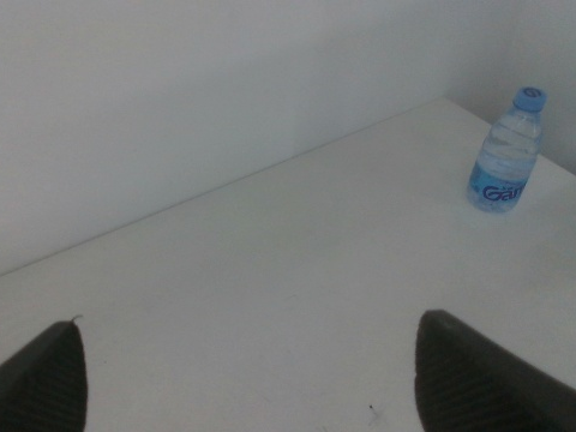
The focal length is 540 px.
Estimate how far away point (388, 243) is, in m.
0.672
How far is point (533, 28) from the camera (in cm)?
88.6
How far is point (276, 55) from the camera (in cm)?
67.3
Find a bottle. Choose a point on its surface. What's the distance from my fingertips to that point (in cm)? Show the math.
Where the fingertips would meet: at (255, 349), depth ≈ 11.9 cm
Bottle: at (505, 160), depth ≈ 64.6 cm
Ahead = object depth - fingertip depth = 64.6 - 11.9 = 52.7 cm
Right of the fingertips ≈ 31.3 cm
Down from the fingertips ≈ -9.8 cm
Straight-line distance = √(ahead² + right² + down²) = √(52.7² + 31.3² + (-9.8)²) = 62.1 cm
